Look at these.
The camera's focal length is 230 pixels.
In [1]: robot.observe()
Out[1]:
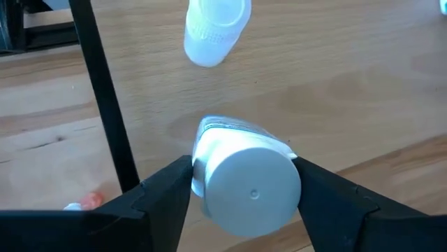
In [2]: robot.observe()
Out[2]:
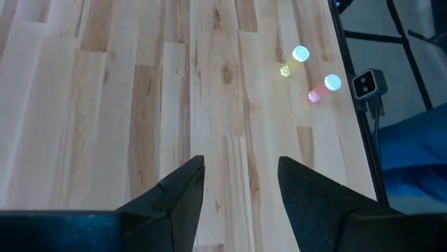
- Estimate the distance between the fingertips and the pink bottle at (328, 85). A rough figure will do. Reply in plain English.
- Close to 311 mm.
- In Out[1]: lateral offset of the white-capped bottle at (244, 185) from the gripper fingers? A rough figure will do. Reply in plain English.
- That's 3 mm left.
